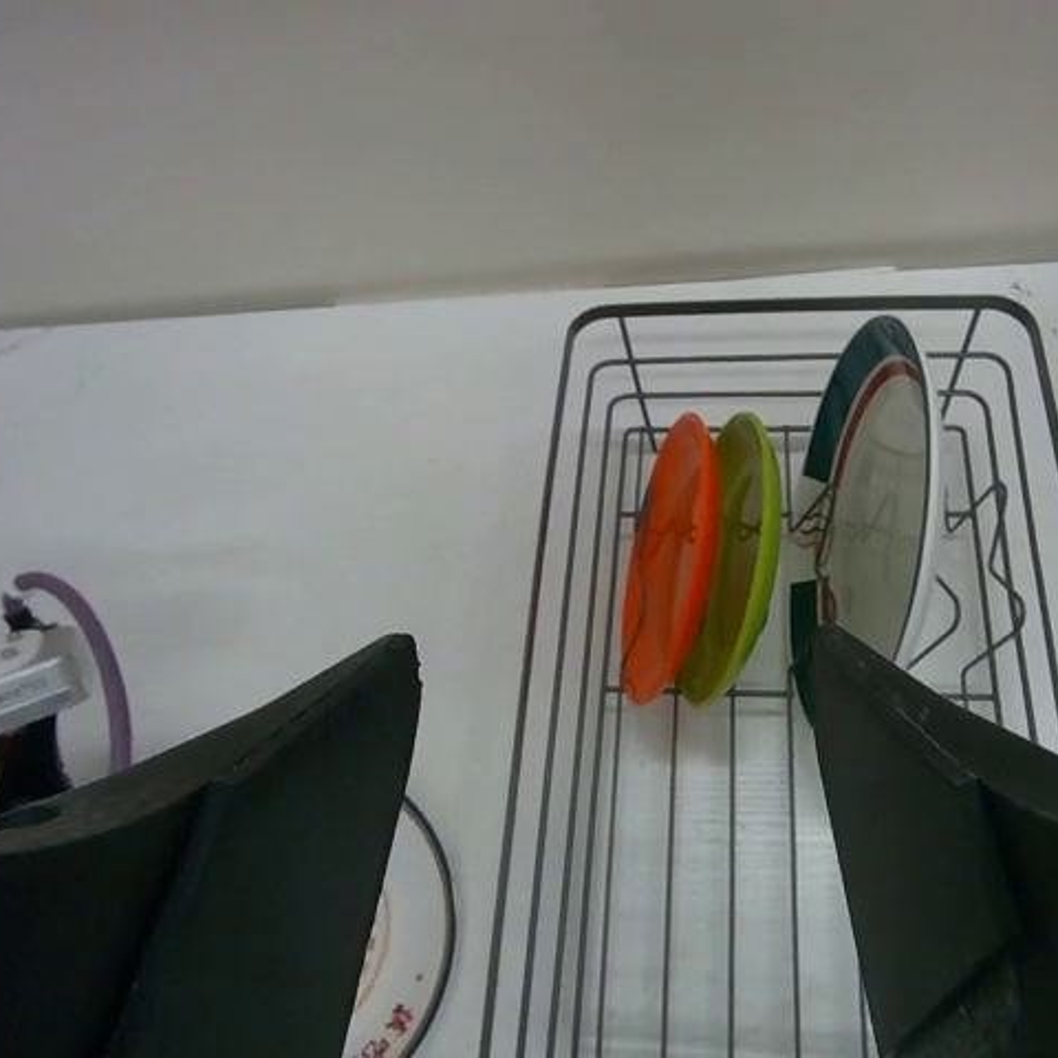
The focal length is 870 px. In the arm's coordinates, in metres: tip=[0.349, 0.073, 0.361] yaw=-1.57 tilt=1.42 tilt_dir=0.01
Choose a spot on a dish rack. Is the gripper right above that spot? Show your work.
Dish rack: at (671, 920)
Going straight down, the gripper lands at: (712, 916)
Gap right in the picture ~ -0.021 m
Gap up in the picture ~ -0.001 m
Picture right, in the arm's axes = (cos(yaw), sin(yaw)) = (cos(-1.57), sin(-1.57)) = (0.001, -1.000)
Picture up, in the arm's axes = (-sin(yaw), cos(yaw)) = (1.000, 0.001)
Move = gap right * picture right + gap up * picture up = -0.021 * (0.001, -1.000) + (-0.001) * (1.000, 0.001) = (-0.001, 0.021) m
Target = tip + move = (0.349, 0.073) + (-0.001, 0.021) = (0.348, 0.094) m
Distance to move = sqrt((-0.001)**2 + 0.021**2) = 0.021 m
Lined up (within 0.02 m)? 0.021 >= 0.02, so no
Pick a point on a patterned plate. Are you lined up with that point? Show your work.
Patterned plate: at (406, 968)
Going straight down, the gripper lands at: (712, 916)
Gap right in the picture ~ -0.154 m
Gap up in the picture ~ -0.021 m
Picture right, in the arm's axes = (cos(yaw), sin(yaw)) = (cos(-1.57), sin(-1.57)) = (0.001, -1.000)
Picture up, in the arm's axes = (-sin(yaw), cos(yaw)) = (1.000, 0.001)
Move = gap right * picture right + gap up * picture up = -0.154 * (0.001, -1.000) + (-0.021) * (1.000, 0.001) = (-0.021, 0.154) m
Target = tip + move = (0.349, 0.073) + (-0.021, 0.154) = (0.328, 0.227) m
Distance to move = sqrt((-0.021)**2 + 0.154**2) = 0.155 m
Lined up (within 0.02 m)? 0.155 >= 0.02, so no
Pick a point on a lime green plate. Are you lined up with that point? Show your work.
Lime green plate: at (750, 534)
Going straight down, the gripper lands at: (712, 916)
Gap right in the picture ~ 0.030 m
Gap up in the picture ~ 0.137 m
Picture right, in the arm's axes = (cos(yaw), sin(yaw)) = (cos(-1.57), sin(-1.57)) = (0.001, -1.000)
Picture up, in the arm's axes = (-sin(yaw), cos(yaw)) = (1.000, 0.001)
Move = gap right * picture right + gap up * picture up = 0.030 * (0.001, -1.000) + 0.137 * (1.000, 0.001) = (0.137, -0.030) m
Target = tip + move = (0.349, 0.073) + (0.137, -0.030) = (0.486, 0.043) m
Distance to move = sqrt(0.137**2 + (-0.030)**2) = 0.140 m
Lined up (within 0.02 m)? 0.140 >= 0.02, so no
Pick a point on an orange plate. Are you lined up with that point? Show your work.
Orange plate: at (675, 538)
Going straight down, the gripper lands at: (712, 916)
Gap right in the picture ~ -0.005 m
Gap up in the picture ~ 0.153 m
Picture right, in the arm's axes = (cos(yaw), sin(yaw)) = (cos(-1.57), sin(-1.57)) = (0.001, -1.000)
Picture up, in the arm's axes = (-sin(yaw), cos(yaw)) = (1.000, 0.001)
Move = gap right * picture right + gap up * picture up = -0.005 * (0.001, -1.000) + 0.153 * (1.000, 0.001) = (0.153, 0.005) m
Target = tip + move = (0.349, 0.073) + (0.153, 0.005) = (0.502, 0.078) m
Distance to move = sqrt(0.153**2 + 0.005**2) = 0.153 m
Lined up (within 0.02 m)? 0.153 >= 0.02, so no
